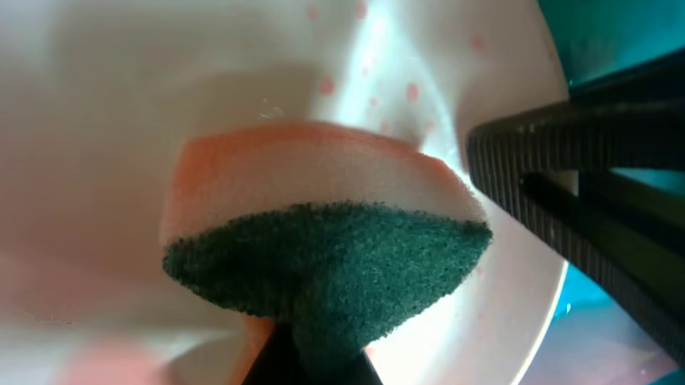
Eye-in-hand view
Let's figure out how wide the sponge is.
Options: 585 mm | 55 mm | 122 mm | 267 mm
55 mm
What is the Euclidean distance between the white plate near (73, 123) and the sponge near (322, 255)?
Options: 404 mm | 51 mm | 102 mm | 203 mm
51 mm
At what distance from the camera does the white plate appear?
Options: 70 mm | 35 mm
70 mm
